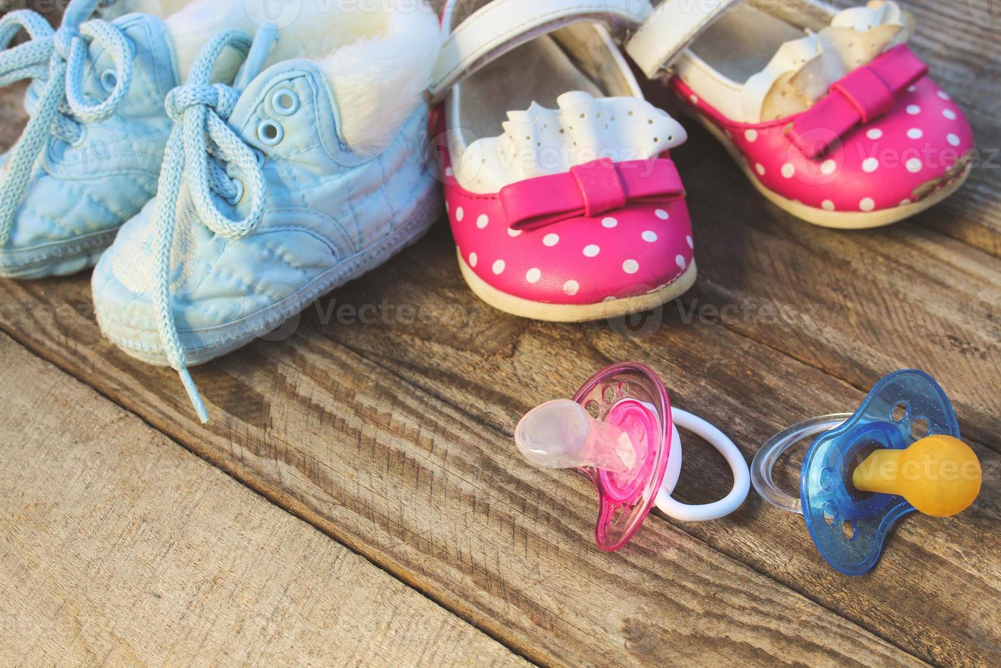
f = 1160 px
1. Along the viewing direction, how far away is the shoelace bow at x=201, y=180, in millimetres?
~287 millimetres
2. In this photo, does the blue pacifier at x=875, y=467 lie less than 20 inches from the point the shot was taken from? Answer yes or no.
Yes
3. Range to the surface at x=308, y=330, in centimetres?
~32.0 centimetres
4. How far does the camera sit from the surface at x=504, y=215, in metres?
~0.307 metres
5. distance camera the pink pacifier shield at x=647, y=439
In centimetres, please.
~26.0 centimetres
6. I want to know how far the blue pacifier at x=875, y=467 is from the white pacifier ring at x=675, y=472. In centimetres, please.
~4.4 centimetres
